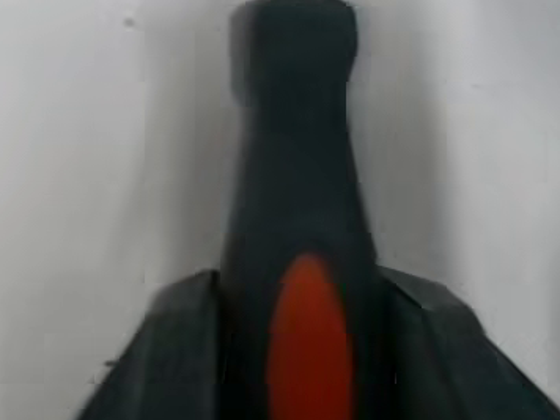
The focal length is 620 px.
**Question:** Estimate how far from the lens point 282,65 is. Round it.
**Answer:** That's 4 in.

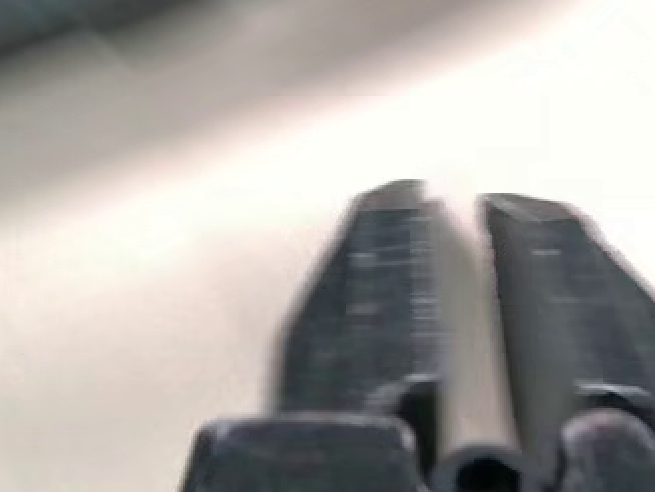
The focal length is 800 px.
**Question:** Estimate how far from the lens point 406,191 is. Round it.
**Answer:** That's 4 in.

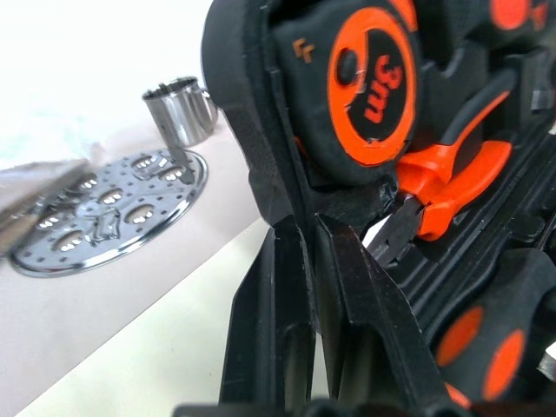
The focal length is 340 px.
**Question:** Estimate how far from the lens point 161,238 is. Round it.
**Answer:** That's 11 in.

